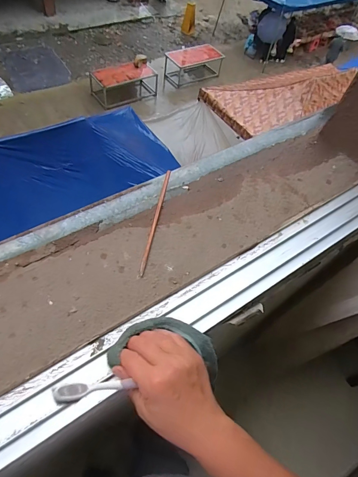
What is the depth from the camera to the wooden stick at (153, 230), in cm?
50.5
